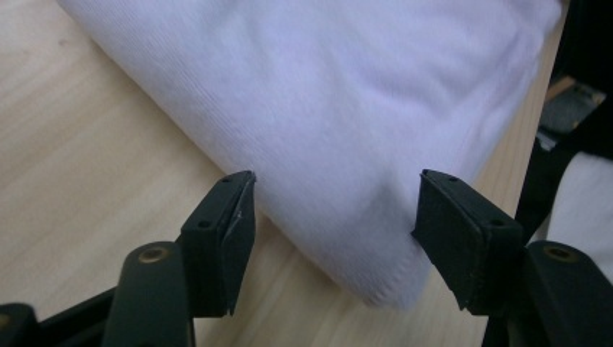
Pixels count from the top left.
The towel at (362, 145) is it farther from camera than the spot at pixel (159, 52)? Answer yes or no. Yes
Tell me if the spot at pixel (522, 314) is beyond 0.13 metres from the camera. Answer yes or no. No
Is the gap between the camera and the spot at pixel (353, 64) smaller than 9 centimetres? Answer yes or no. No
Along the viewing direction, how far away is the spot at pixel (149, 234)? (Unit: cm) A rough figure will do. 12 centimetres
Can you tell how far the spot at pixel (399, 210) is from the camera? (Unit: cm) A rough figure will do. 11 centimetres
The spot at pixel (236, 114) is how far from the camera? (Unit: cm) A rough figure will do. 10 centimetres
